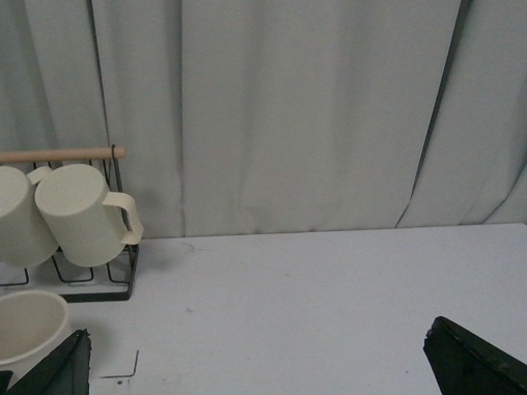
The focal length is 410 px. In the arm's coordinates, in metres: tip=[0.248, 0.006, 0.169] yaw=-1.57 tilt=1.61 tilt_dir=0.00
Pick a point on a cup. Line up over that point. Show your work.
Cup: pixel (14, 333)
Where the gripper would land: below the picture
Offset right in the picture ≈ -0.206 m
Offset up in the picture ≈ 0.239 m
Picture right, in the arm's axes = (cos(yaw), sin(yaw)) = (cos(-1.57), sin(-1.57)) = (0.001, -1.000)
Picture up, in the arm's axes = (-sin(yaw), cos(yaw)) = (1.000, 0.001)
Move = offset right · picture right + offset up · picture up = -0.206 · (0.001, -1.000) + 0.239 · (1.000, 0.001) = (0.239, 0.206) m
New position = tip + move = (0.248, 0.006) + (0.239, 0.206) = (0.487, 0.212) m
Length of the move = √(0.239² + 0.206²) = 0.316 m
Lined up to begin with (within 0.02 m)? 0.316 ≥ 0.02, so no
